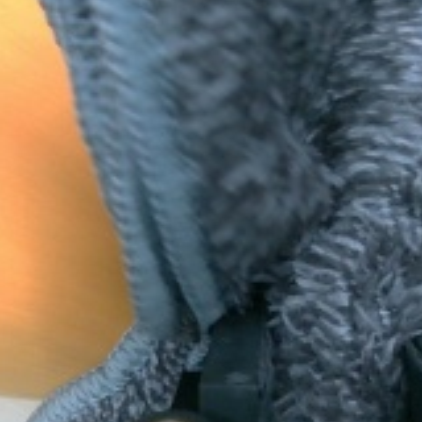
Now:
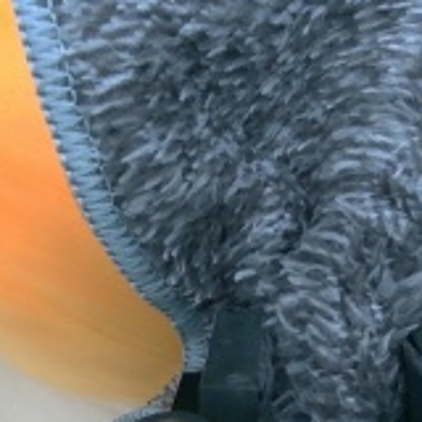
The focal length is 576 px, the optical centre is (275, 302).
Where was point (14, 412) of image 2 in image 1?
out of view
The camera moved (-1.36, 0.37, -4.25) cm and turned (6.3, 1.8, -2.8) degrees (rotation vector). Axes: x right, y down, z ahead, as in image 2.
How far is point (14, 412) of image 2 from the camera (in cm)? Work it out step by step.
Same point in image 1: out of view, so can't triangulate
Estimated depth: about 19.9 cm
